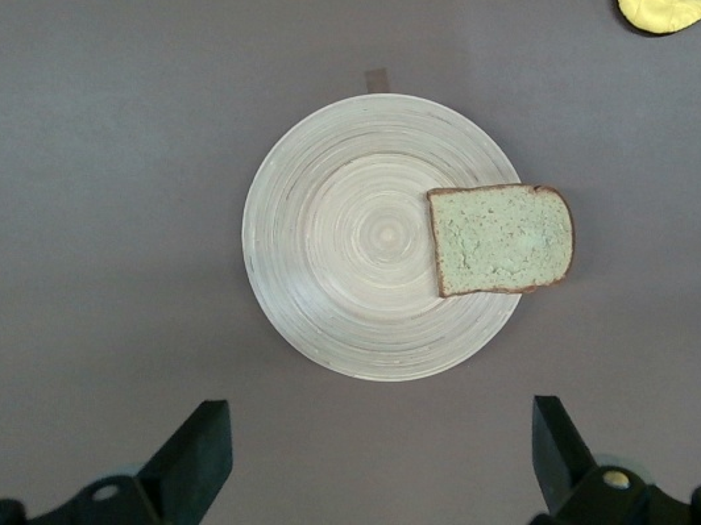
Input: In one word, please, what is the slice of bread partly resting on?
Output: Plate
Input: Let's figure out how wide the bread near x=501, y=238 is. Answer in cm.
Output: 13.9
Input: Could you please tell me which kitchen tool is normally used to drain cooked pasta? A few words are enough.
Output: A colander
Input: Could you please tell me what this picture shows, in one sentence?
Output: A slice of bread lies partly over the right edge of a round, pale plate on a grey surface, with two dark gripper fingers at the bottom and part of a yellow object in the top right corner.
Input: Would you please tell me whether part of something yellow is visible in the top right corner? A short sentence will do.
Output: Yes, part of something yellow is visible there.
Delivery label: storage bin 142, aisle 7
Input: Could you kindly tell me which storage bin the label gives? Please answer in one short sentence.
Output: The label gives storage bin 142.
